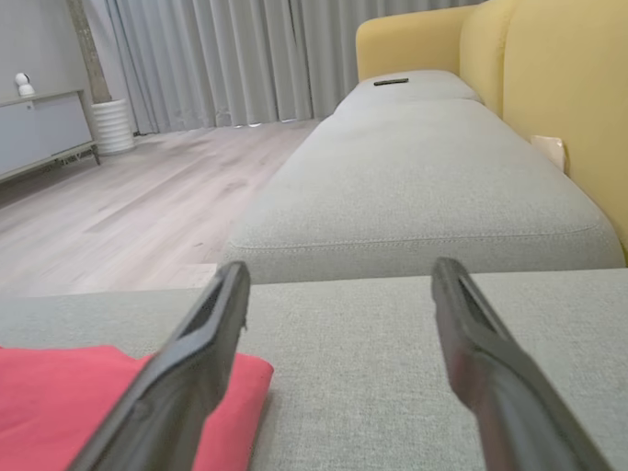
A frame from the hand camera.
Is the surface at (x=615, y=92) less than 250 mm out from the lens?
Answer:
no
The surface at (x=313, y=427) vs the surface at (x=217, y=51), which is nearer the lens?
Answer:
the surface at (x=313, y=427)
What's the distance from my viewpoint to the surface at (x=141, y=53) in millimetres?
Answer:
approximately 3876 mm
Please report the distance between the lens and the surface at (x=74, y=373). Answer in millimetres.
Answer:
approximately 259 mm
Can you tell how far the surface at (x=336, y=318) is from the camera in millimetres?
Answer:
approximately 361 mm
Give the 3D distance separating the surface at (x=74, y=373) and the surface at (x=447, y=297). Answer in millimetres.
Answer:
approximately 241 mm
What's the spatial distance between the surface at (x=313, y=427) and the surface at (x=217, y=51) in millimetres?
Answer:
approximately 3924 mm
